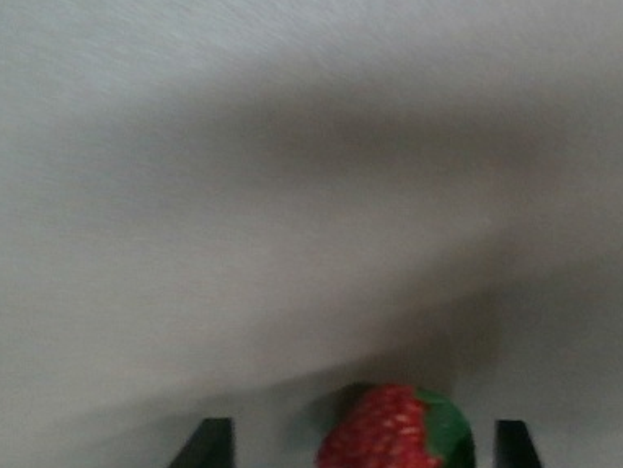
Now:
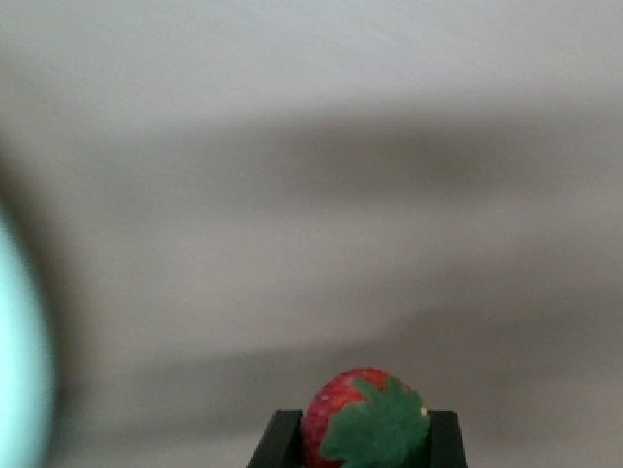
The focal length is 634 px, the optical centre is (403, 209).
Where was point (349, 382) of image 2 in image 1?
moved
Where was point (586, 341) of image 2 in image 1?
[280, 149]
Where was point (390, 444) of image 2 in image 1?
moved
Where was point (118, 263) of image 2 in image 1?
out of view
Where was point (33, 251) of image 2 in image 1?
out of view
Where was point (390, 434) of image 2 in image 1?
moved
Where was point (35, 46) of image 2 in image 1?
out of view
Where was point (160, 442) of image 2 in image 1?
out of view
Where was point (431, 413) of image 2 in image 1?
on the gripper
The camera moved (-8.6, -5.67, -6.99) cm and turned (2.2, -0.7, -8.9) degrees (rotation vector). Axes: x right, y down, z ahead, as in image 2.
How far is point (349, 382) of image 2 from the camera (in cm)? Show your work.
Match in image 1: it moved, so can't triangulate
Depth ≈ 15.0 cm
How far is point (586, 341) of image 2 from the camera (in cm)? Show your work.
Match in image 1: (280, 149)
Lens distortion: small
With the camera's turn undone = (280, 149) rotated by (-2.2, 0.7, 8.9) degrees = (297, 156)
Disparity in x = 297 - 586 = -289 px
Pixels from centre = 297 - 403 = -106 px
Depth = (focal length · move right - pixels from centre · move ahead) / disparity = (634 · (-8.6) - (-106) · (-6.99)) / (-289) = (-5452.4 - 740.94) / (-289) = -6193.34 / (-289) = 21.4 cm
